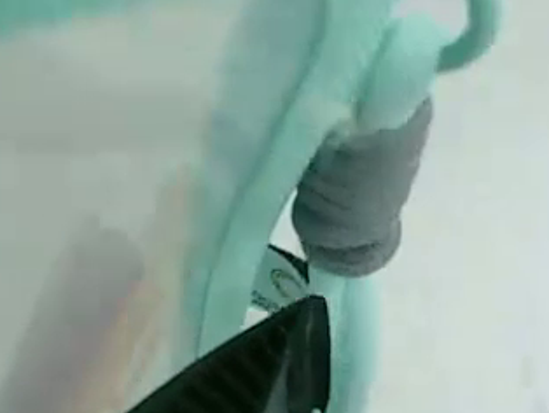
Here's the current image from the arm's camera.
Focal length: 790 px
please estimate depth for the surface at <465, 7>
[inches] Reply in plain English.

In this image, the depth of the surface at <465, 7> is roughly 15.1 in.

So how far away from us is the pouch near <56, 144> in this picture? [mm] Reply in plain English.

The camera is separated from the pouch near <56, 144> by 306 mm.

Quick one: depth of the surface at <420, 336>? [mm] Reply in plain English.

From where the picture was taken, the surface at <420, 336> is about 281 mm away.

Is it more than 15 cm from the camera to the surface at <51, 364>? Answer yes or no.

yes

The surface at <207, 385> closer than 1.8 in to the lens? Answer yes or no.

no

